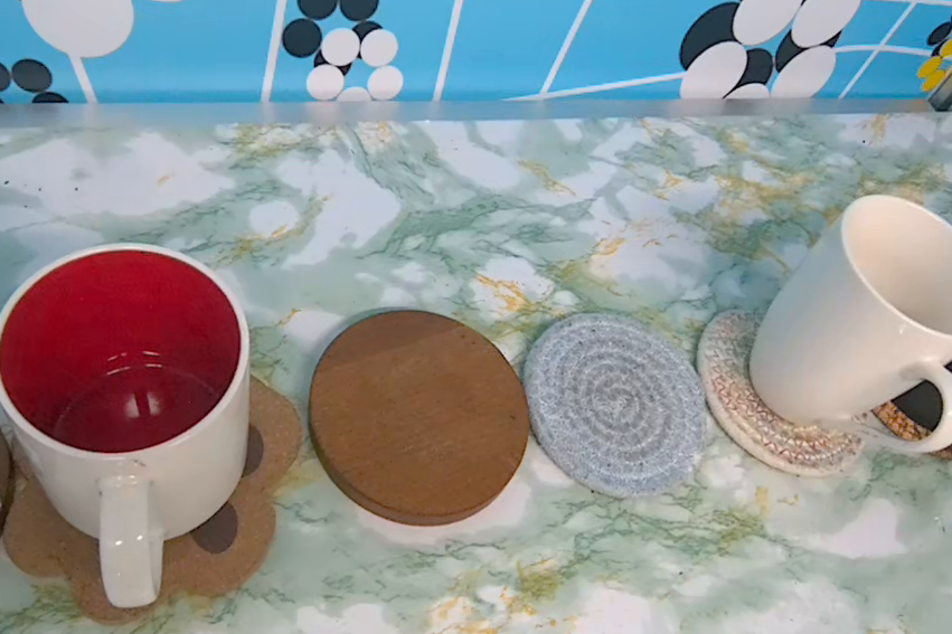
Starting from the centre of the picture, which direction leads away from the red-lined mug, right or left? right
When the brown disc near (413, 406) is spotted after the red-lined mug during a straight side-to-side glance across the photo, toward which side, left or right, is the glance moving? right
